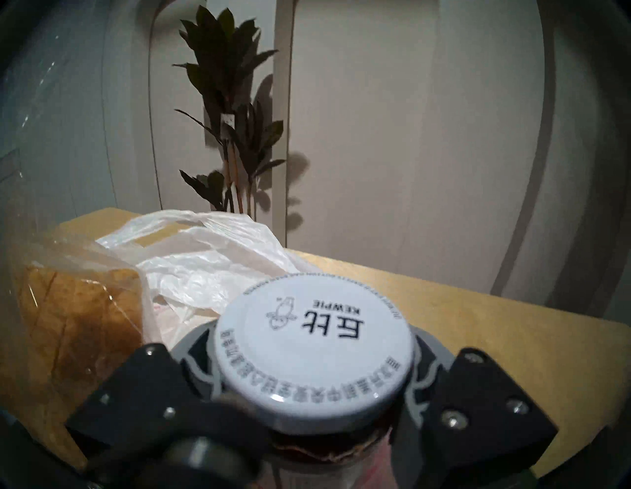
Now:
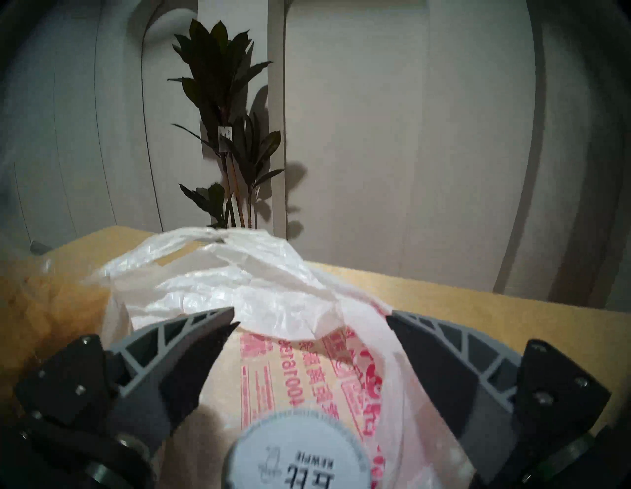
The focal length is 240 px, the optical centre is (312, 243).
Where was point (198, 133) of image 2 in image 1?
[201, 120]
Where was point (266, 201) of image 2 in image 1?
[266, 192]
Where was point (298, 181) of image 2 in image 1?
[300, 173]
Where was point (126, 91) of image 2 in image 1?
[132, 75]
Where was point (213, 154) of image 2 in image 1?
[214, 142]
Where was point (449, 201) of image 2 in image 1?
[450, 200]
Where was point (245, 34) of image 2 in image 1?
[251, 21]
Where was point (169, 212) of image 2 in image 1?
[170, 198]
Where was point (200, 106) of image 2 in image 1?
[204, 93]
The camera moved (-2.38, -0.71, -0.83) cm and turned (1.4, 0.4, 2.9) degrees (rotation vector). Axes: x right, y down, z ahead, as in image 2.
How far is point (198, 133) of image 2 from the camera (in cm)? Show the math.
In image 1: (201, 120)
Lens distortion: too large to triangulate
Depth by eye ≈ 165.5 cm
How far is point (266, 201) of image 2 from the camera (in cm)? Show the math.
In image 1: (266, 192)
Lens distortion: small
Without the rotation = (266, 192) rotated by (-1.4, -0.4, -2.9) degrees = (262, 200)
Disparity in x = 262 - 266 = -4 px, too small to triangulate
Depth by eye ≈ 147.5 cm
